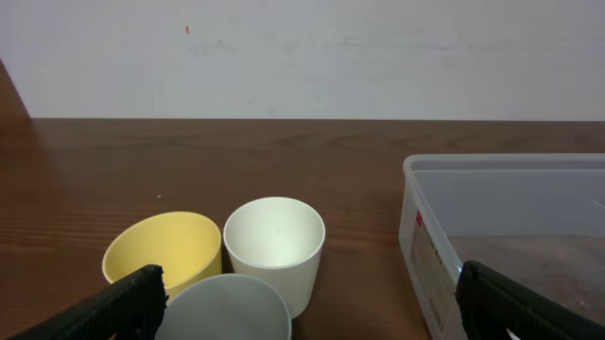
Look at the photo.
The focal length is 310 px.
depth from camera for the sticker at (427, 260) approximately 23.9 cm
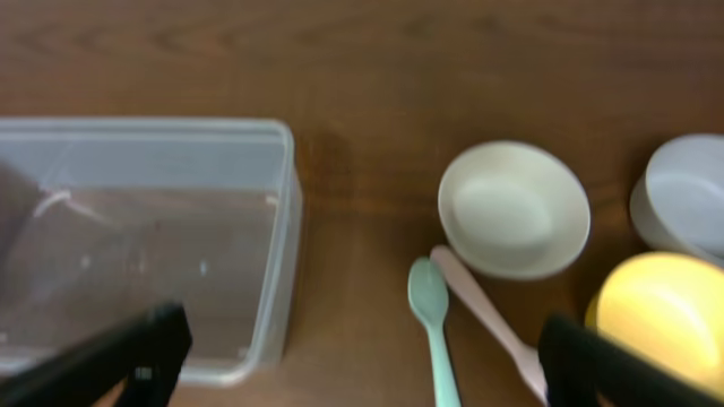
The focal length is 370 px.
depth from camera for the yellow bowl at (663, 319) approximately 29.1 cm
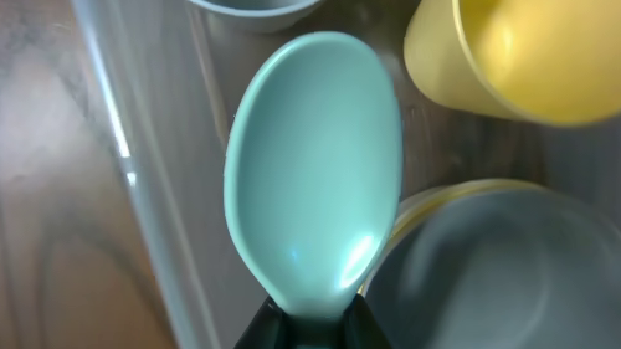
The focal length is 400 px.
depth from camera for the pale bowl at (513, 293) approximately 19.4 cm
